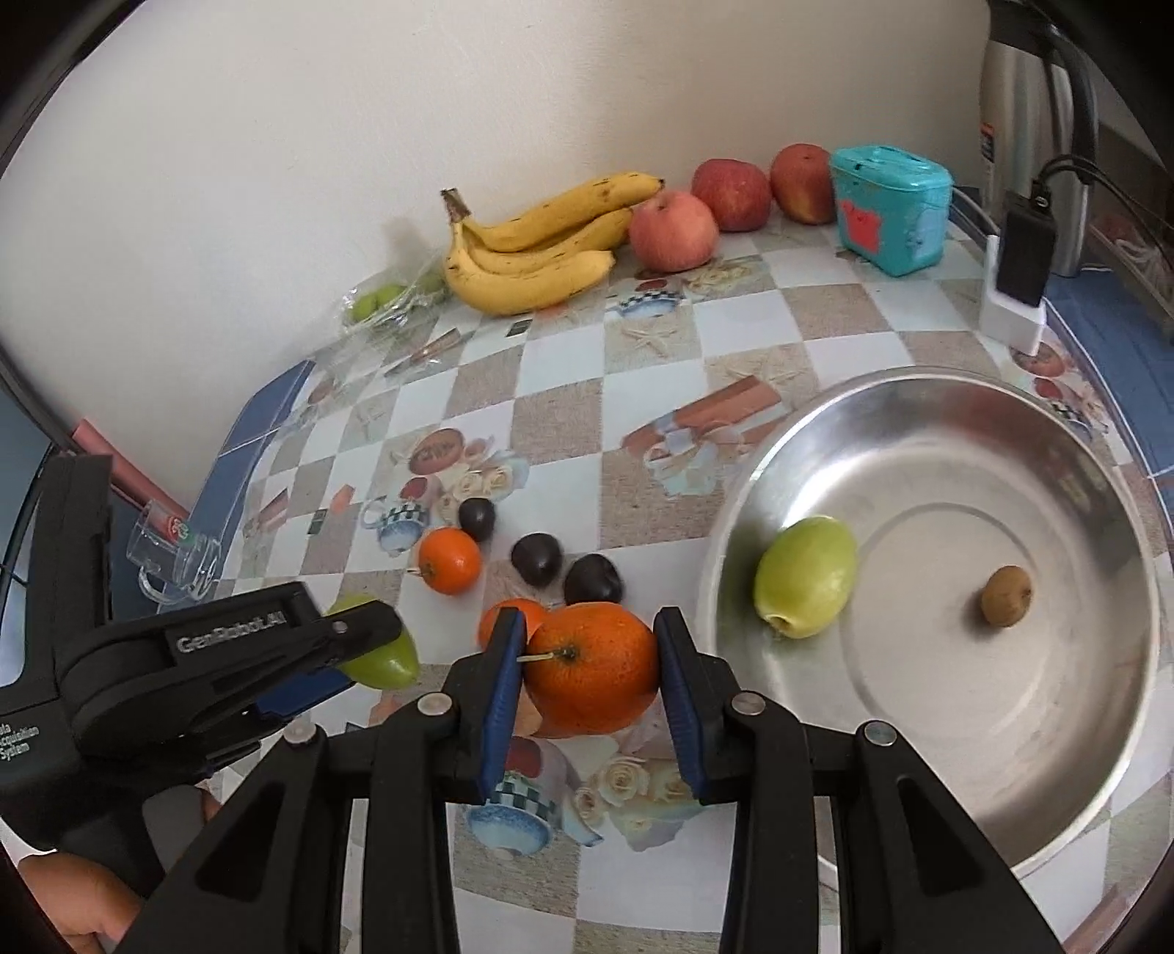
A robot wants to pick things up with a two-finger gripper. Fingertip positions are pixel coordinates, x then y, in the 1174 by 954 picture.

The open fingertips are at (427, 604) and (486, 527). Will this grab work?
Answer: Yes

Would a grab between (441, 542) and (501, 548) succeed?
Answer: Yes

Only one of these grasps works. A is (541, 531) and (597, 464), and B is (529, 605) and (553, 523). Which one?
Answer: B

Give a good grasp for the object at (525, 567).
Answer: [[511, 597], [574, 528]]

